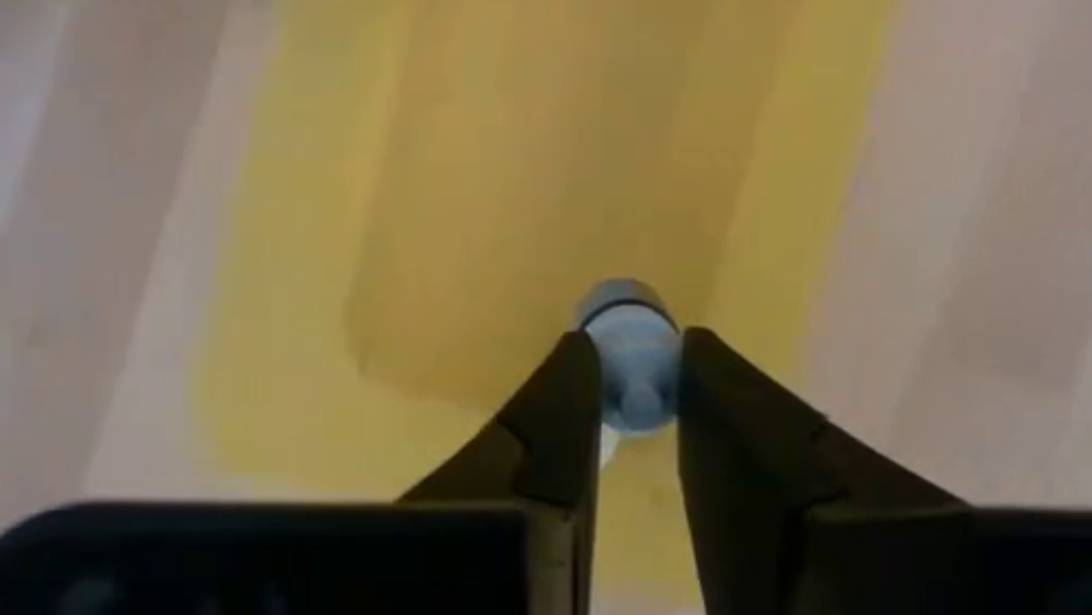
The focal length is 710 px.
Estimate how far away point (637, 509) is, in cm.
21.4
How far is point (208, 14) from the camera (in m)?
0.211
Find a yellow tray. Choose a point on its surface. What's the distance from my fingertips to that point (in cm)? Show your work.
Where the fingertips would meet: pixel (638, 370), depth ≈ 11.0 cm
Yellow tray: pixel (583, 18), depth ≈ 20.7 cm
Forward = object depth - fingertip depth = 20.7 - 11.0 = 9.7 cm
Right of the fingertips ≈ -0.7 cm
Down from the fingertips ≈ -8.6 cm
Distance = √(forward² + right² + down²) = √(9.7² + (-0.7)² + (-8.6)²) = 13.0 cm
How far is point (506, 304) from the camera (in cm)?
21.2
